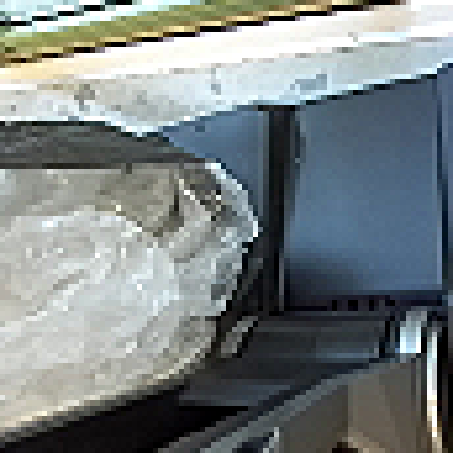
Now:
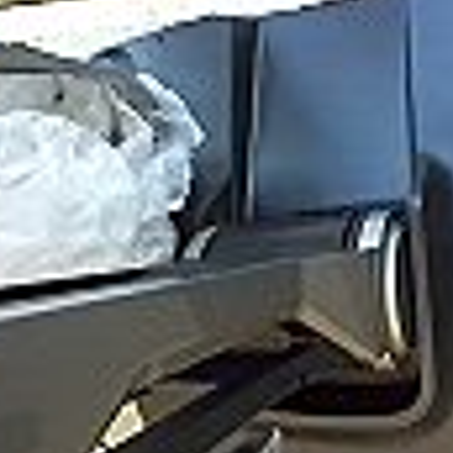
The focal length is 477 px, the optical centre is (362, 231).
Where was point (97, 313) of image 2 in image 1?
out of view
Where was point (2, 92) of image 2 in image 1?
[69, 177]
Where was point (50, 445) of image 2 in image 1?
out of view
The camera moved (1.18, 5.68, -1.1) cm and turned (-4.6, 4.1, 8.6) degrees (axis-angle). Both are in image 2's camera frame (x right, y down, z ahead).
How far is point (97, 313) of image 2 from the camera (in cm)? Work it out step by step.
Match in image 1: out of view, so can't triangulate
Depth ≈ 14.9 cm
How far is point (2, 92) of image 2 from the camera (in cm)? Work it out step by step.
Match in image 1: (69, 177)
Lens distortion: small
With the camera's turn undone = (69, 177) rotated by (4.6, -4.1, -8.6) degrees = (9, 184)
Disparity in y = 184 - 92 = 92 px
Pixels from centre = 184 - 231 = -47 px
Depth = (focal length * move down - pixels from centre * move ahead) / disparity = (477 * 5.68 - (-47) * (-1.1)) / 92 = (2709.36 - 51.7) / 92 = 2657.66 / 92 = 28.9 cm
